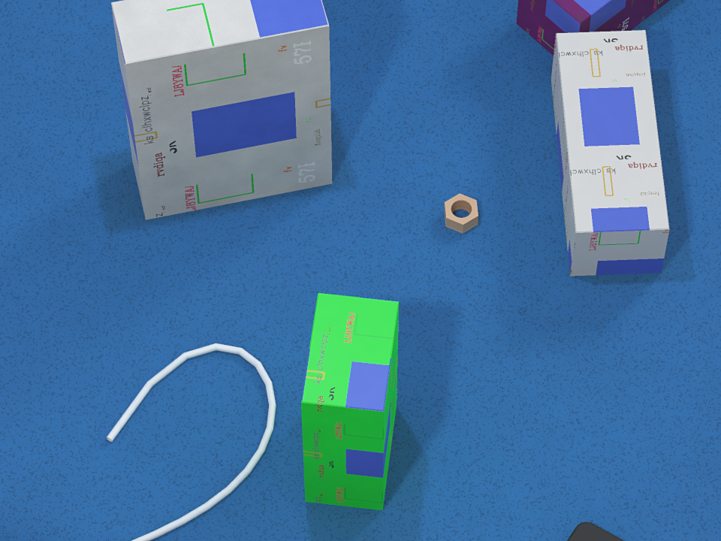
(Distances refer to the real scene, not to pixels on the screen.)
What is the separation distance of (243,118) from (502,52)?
0.280 m

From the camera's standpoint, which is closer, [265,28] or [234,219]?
[265,28]

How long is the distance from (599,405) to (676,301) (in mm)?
113

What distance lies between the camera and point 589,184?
2082 mm

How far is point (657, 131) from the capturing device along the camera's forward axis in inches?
83.00

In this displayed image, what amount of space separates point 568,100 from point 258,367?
12.87 inches

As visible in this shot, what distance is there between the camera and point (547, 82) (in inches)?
87.11

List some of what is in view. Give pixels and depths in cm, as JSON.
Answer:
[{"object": "box", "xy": [224, 99], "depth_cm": 202.5}]

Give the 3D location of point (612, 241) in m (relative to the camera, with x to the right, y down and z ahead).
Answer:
(0.196, -0.022, 2.073)

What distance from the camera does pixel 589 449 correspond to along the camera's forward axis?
2037mm

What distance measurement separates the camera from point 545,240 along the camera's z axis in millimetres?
2134

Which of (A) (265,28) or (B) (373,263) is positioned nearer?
(A) (265,28)

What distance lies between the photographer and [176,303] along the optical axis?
2104 mm

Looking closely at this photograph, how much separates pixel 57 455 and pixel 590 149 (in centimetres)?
47.9

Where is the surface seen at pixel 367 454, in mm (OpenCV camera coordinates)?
(5, 133, 1933)

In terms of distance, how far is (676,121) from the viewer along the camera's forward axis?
2.192m

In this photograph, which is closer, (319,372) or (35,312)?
(319,372)

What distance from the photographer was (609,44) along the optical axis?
2150 mm
